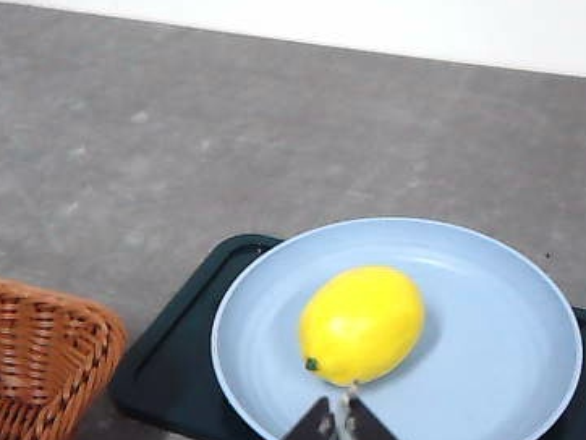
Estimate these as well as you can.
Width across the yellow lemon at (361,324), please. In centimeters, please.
I'd estimate 6.5 centimeters.
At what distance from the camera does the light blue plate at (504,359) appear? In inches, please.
Depth: 15.7 inches.
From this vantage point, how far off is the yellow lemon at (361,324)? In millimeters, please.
Its depth is about 362 millimeters.
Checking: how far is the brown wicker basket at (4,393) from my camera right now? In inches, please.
Depth: 15.3 inches.
